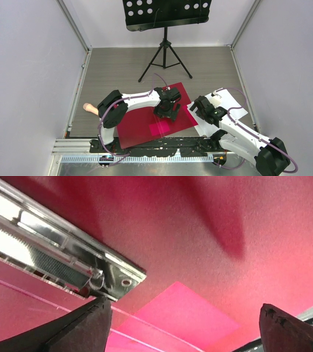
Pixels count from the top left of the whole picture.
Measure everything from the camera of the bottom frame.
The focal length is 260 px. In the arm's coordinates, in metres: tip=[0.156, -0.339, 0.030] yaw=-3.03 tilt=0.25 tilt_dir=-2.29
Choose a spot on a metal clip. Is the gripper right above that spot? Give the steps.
Metal clip: at (36, 243)
Spot straight below the gripper: (179, 285)
Offset right in the image ≈ -0.069 m
Offset up in the image ≈ 0.041 m
Image right, in the arm's axes = (cos(yaw), sin(yaw)) = (cos(-3.03), sin(-3.03)) = (-0.994, -0.111)
Image up, in the arm's axes = (-sin(yaw), cos(yaw)) = (0.111, -0.994)
Move = offset right · image right + offset up · image up = -0.069 · (-0.994, -0.111) + 0.041 · (0.111, -0.994) = (0.073, -0.033) m
Target = tip + move = (0.156, -0.339) + (0.073, -0.033) = (0.229, -0.372) m
Length of the move = √(0.073² + (-0.033)²) = 0.080 m
Lined up (within 0.02 m)? 0.080 ≥ 0.02, so no
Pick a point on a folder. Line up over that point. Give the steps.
Folder: at (273, 218)
Spot straight below the gripper: (179, 285)
Offset right in the image ≈ 0.052 m
Offset up in the image ≈ 0.041 m
Image right, in the arm's axes = (cos(yaw), sin(yaw)) = (cos(-3.03), sin(-3.03)) = (-0.994, -0.111)
Image up, in the arm's axes = (-sin(yaw), cos(yaw)) = (0.111, -0.994)
Move = offset right · image right + offset up · image up = 0.052 · (-0.994, -0.111) + 0.041 · (0.111, -0.994) = (-0.047, -0.047) m
Target = tip + move = (0.156, -0.339) + (-0.047, -0.047) = (0.109, -0.386) m
Length of the move = √((-0.047)² + (-0.047)²) = 0.066 m
Already lined up (within 0.02 m)? 0.066 ≥ 0.02, so no
